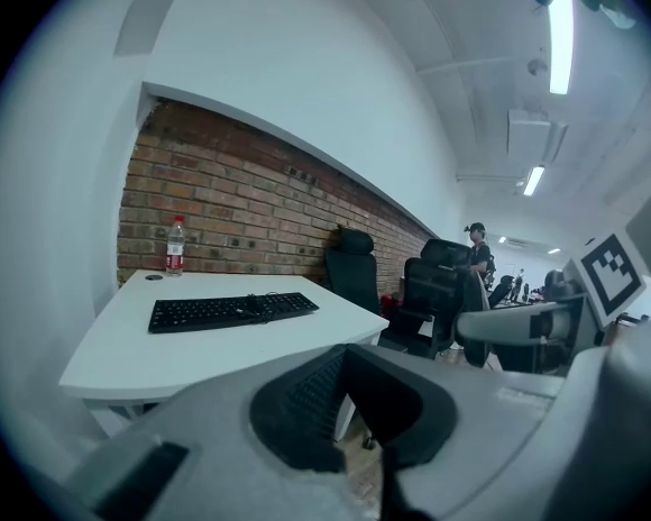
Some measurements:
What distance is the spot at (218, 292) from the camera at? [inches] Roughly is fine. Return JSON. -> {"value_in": 21}
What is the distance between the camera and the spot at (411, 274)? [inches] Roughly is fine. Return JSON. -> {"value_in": 43}
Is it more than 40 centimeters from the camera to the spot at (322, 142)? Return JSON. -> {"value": true}
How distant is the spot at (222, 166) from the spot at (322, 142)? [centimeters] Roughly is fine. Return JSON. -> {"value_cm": 48}
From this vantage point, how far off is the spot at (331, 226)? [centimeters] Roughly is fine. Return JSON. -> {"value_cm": 109}
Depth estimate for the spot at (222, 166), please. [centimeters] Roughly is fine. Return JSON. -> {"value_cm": 64}
